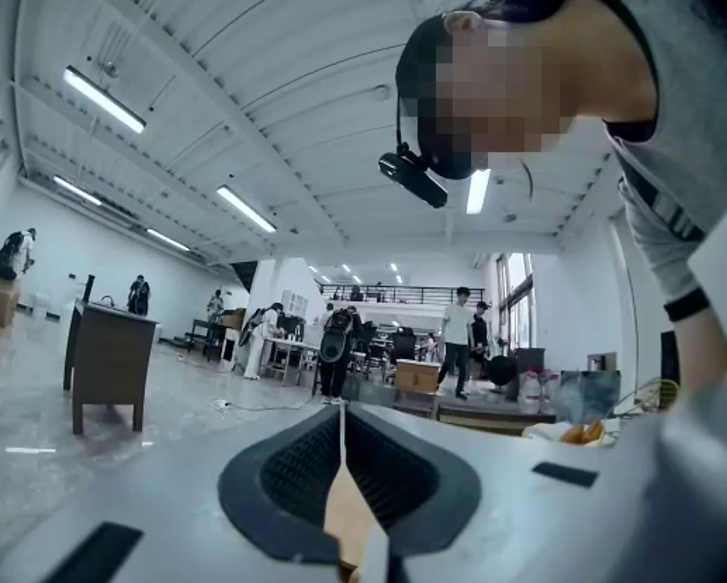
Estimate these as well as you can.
In this image, the depth of the spot at pixel (274, 382) is roughly 3.4 metres.
From the viewpoint of this photo, the spot at pixel (303, 251) is 4.3 metres away.
Measured from the camera, the farther of the spot at pixel (280, 351) and the spot at pixel (391, 389) is the spot at pixel (280, 351).
The spot at pixel (220, 200) appears at a camera distance of 3.0 metres.
Measured from the camera, the spot at pixel (394, 355) is 4.0 metres away.
From the lens, the spot at pixel (165, 318) is about 4.0 metres away.
The direct distance between the spot at pixel (394, 355) and the spot at pixel (220, 200) works out to 4.3 metres.
